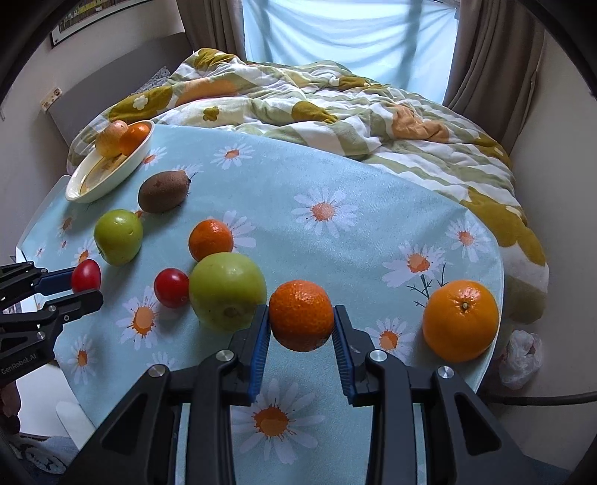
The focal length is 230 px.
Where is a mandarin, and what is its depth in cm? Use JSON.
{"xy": [301, 314], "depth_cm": 9.8}
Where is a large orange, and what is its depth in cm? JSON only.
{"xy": [460, 320], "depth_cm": 11.1}
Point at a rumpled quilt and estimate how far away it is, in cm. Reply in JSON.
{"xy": [336, 105], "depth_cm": 70.4}
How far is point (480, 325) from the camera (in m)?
0.104
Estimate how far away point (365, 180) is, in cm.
23.2
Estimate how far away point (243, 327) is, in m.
0.134
